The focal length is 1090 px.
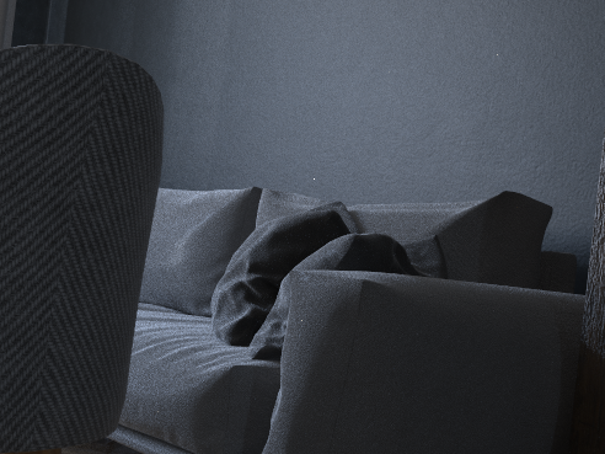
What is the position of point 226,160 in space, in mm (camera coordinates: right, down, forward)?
(-256, -225, 3687)

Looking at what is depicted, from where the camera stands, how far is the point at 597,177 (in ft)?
8.18

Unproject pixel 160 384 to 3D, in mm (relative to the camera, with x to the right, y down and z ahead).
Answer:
(-270, 300, 2057)

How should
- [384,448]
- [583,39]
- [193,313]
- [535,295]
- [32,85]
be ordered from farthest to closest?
[193,313], [583,39], [535,295], [384,448], [32,85]

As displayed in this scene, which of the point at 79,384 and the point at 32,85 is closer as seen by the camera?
the point at 32,85

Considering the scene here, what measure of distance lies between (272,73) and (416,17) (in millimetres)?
657

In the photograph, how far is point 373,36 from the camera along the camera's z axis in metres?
3.15

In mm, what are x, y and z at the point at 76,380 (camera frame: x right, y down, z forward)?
(-264, 180, 1255)

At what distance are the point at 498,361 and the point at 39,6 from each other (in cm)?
367

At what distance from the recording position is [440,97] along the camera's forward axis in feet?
9.55

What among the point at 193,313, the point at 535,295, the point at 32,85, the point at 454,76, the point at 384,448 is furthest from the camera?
the point at 193,313

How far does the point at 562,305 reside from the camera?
2096mm

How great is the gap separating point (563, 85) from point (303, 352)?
44.8 inches

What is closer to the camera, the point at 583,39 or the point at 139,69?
the point at 139,69

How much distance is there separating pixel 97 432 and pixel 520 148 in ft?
5.31

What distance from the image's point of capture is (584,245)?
2499mm

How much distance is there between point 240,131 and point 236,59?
10.1 inches

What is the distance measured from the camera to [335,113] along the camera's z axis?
3.25 meters

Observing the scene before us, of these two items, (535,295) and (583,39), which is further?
(583,39)

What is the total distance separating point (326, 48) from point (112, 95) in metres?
2.17

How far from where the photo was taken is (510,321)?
1946 millimetres

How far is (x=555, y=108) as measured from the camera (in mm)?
2608

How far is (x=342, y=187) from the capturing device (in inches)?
125
